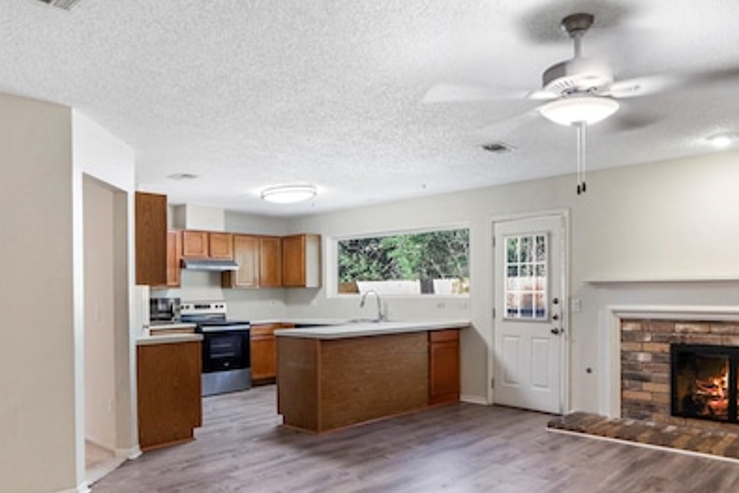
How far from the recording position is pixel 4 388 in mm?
3279

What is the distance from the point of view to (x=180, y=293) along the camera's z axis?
773 cm

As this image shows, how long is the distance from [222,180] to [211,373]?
101 inches

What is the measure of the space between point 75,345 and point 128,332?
2.61 ft

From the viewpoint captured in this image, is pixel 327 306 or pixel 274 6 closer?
pixel 274 6

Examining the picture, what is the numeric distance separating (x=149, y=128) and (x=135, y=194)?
857mm

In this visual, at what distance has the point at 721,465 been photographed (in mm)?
3943

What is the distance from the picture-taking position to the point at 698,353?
4.99 metres

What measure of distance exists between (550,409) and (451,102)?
3.65 m

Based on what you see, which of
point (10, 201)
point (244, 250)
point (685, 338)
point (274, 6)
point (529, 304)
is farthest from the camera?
point (244, 250)

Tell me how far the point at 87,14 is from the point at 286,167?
2.95 m

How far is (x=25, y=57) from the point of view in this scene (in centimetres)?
300

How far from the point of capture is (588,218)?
577cm

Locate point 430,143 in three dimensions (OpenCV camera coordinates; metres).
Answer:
(0.49, -0.81, 4.69)

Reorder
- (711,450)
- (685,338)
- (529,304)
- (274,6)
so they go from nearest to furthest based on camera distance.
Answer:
(274,6) < (711,450) < (685,338) < (529,304)

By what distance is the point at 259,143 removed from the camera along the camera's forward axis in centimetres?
464

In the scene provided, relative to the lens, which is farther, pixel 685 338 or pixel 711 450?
pixel 685 338

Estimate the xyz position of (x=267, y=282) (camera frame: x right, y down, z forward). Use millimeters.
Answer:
(-1507, 554, 8421)

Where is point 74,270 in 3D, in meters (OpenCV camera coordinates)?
(-1.86, 0.17, 3.62)

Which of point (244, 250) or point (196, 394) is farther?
point (244, 250)

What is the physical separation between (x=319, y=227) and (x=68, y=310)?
16.7ft

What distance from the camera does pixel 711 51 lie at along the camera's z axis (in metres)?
2.94

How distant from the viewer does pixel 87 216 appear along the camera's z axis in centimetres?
477
